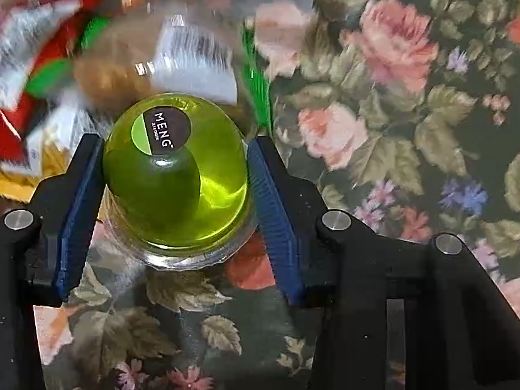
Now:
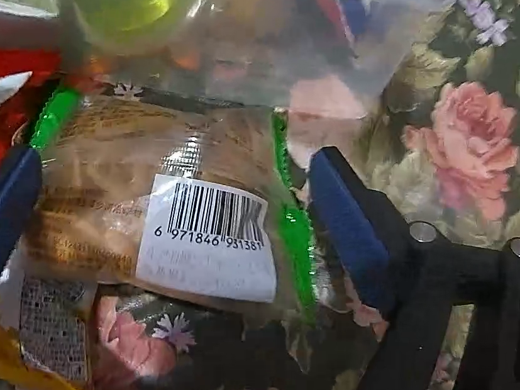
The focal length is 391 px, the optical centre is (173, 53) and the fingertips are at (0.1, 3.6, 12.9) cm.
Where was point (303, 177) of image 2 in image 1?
[266, 62]
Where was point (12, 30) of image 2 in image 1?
out of view
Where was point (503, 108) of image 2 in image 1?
[419, 16]
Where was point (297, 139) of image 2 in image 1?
[261, 39]
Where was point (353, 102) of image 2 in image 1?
[299, 13]
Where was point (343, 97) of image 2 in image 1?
[292, 11]
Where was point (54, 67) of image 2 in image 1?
[96, 4]
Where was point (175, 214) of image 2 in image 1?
[174, 48]
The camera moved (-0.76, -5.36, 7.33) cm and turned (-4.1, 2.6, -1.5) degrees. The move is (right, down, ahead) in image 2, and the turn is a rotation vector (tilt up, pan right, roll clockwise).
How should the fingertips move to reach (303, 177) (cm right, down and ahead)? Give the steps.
Same point in image 1: (266, 62)
Lens distortion: large, but it mostly cancels out here
With the camera's turn undone = (266, 62) rotated by (4.1, -2.6, 1.5) degrees = (248, 36)
Shift in y = 36 - 177 = -141 px
Pixels from centre = 36 - 53 = -17 px
Depth = (focal length * move down - pixels from centre * move ahead) / shift = (391 * (-5.36) - (-17) * 7.33) / (-141) = (-2095.76 - (-124.61)) / (-141) = -1971.15 / (-141) = 14.0 cm
Right of the camera: about 5.0 cm
Down from the camera: about 4.8 cm
Offset = (right, down, depth) - fingertips = (5.0, 4.8, 14.0) - (0.1, 3.6, 12.9) = (4.9, 1.2, 1.1) cm
If I closed now, would that point be between the fingertips? maybe
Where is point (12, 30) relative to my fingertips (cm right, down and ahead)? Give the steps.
Same point in image 1: out of view, so can't triangulate
Depth by eye: about 14.8 cm
Right of the camera: about -6.5 cm
Down from the camera: about -0.9 cm
Offset = (right, down, depth) - fingertips = (-6.5, -0.9, 14.8) - (0.1, 3.6, 12.9) = (-6.6, -4.5, 1.9) cm
If I closed now, would that point be between the fingertips? no
